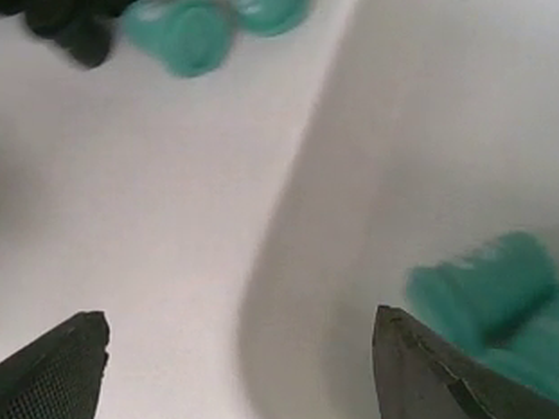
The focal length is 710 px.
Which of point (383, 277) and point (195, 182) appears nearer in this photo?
point (383, 277)

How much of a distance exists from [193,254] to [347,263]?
68 millimetres

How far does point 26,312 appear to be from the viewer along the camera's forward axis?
0.312m

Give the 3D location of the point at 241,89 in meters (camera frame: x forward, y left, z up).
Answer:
(0.323, 0.018, 0.054)

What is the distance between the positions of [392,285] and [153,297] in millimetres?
101

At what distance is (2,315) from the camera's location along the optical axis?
0.315m

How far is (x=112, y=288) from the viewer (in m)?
0.304

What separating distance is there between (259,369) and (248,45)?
6.80 inches

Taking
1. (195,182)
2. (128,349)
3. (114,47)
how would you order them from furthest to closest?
(114,47) → (195,182) → (128,349)

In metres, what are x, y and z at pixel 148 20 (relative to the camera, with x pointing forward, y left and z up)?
(0.319, 0.059, 0.085)

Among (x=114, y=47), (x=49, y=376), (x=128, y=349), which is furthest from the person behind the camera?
(x=114, y=47)

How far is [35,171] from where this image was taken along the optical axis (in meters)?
0.341

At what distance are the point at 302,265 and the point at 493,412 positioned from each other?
6.16 inches

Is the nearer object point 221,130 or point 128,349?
point 128,349

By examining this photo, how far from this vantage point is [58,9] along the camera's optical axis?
0.321 m

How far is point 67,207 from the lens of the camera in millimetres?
327

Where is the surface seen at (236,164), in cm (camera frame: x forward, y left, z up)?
(30.9, 1.9, 1.9)

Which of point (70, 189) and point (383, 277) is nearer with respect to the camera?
point (383, 277)

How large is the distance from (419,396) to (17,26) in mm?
346

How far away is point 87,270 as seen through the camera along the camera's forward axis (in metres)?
0.311

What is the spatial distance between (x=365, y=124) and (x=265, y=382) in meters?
0.109

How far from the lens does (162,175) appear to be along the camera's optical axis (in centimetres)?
31.9

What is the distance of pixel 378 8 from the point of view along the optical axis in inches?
10.16
